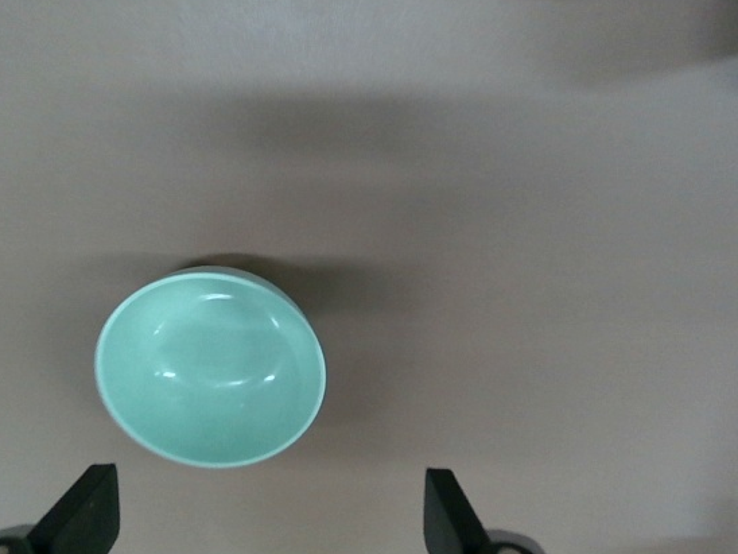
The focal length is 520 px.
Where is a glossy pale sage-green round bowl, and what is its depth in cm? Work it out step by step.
Pixel: (209, 361)
Endpoints: (164, 278), (256, 461)
Size in pixels = sqrt((256 - 164)^2 + (461 - 278)^2) = 205 px
Real size: about 12.9 cm
Distance from the camera = focal length * real size / size in pixels = 520 * 12.9 / 205 = 32.7 cm
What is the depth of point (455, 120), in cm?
29.5
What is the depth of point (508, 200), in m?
0.314
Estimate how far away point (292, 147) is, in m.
0.302
